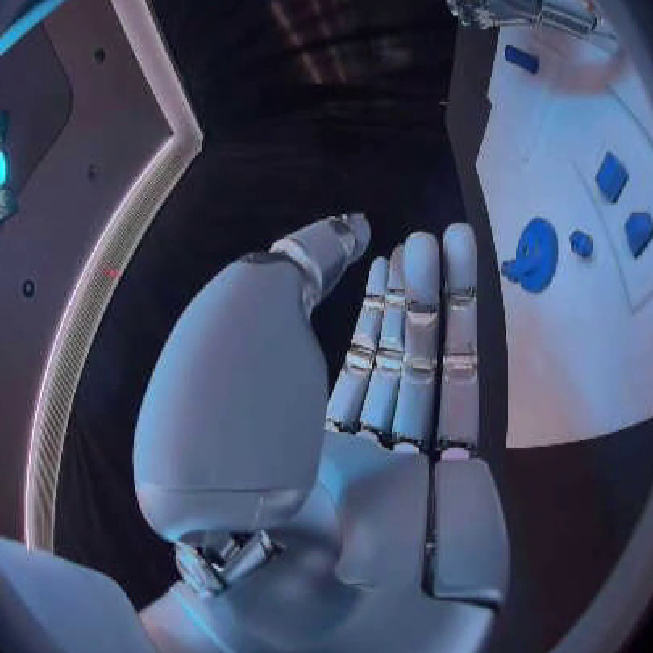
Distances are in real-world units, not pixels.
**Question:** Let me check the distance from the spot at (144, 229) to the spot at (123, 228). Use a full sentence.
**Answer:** The spot at (144, 229) and the spot at (123, 228) sit about 0.130 m from each other.

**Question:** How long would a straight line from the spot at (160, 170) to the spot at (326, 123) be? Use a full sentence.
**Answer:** The spot at (160, 170) and the spot at (326, 123) sit about 1.059 m from each other.

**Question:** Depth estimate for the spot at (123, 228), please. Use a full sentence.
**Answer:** Seen from the camera, the spot at (123, 228) lies at a depth of 0.839 m.

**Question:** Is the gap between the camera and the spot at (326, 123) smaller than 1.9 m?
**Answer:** Yes.

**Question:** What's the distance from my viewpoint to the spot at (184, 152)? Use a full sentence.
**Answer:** Along the camera's viewing axis, the spot at (184, 152) is 1.080 m out.

